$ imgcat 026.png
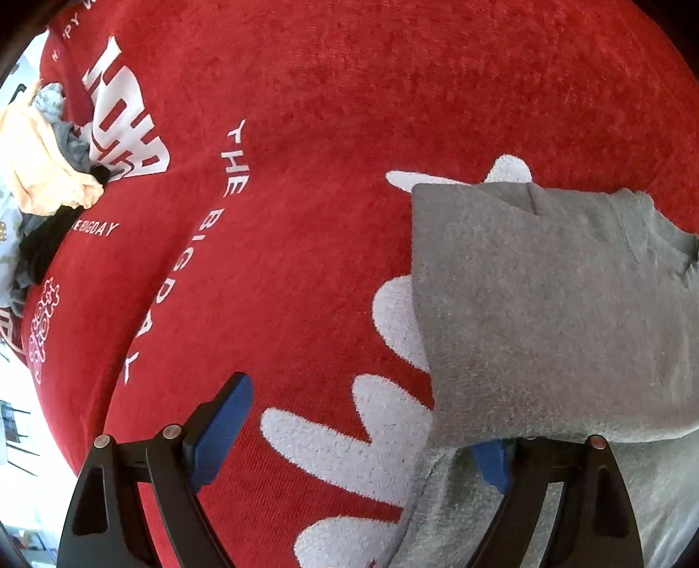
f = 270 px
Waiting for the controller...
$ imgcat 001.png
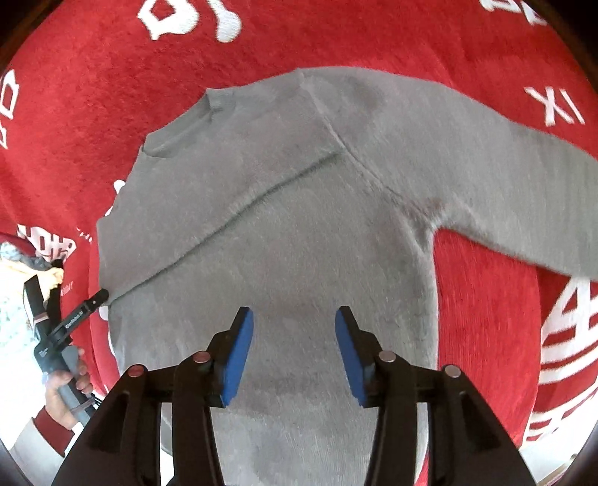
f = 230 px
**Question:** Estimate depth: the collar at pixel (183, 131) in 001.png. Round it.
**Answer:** That's 24 centimetres.

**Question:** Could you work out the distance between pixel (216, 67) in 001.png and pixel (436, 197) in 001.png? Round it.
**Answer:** My estimate is 27 centimetres.

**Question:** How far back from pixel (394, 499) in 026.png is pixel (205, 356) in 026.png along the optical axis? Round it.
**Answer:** Pixel (205, 356) in 026.png sits 6 centimetres further back.

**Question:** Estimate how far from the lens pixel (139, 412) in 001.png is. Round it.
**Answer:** The camera is 5 centimetres from pixel (139, 412) in 001.png.

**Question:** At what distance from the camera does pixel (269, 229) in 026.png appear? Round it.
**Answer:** Its depth is about 20 centimetres.

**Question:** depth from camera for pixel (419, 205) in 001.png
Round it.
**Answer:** Close to 14 centimetres.

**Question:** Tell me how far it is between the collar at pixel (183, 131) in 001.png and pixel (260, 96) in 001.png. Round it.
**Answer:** That's roughly 12 centimetres.

